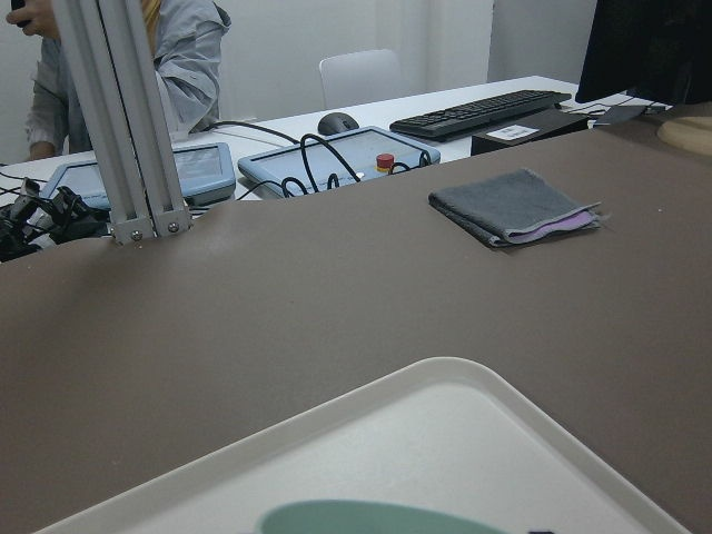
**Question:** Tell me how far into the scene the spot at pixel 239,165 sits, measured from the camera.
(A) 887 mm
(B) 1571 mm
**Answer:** A

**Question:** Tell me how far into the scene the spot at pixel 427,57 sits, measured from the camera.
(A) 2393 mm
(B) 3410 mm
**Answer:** A

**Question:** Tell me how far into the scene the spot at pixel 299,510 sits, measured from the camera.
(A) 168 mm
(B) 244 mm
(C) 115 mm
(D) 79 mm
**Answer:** B

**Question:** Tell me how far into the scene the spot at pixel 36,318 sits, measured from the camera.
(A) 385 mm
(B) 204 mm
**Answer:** A

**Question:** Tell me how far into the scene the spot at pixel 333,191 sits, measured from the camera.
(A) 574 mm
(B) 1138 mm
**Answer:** A

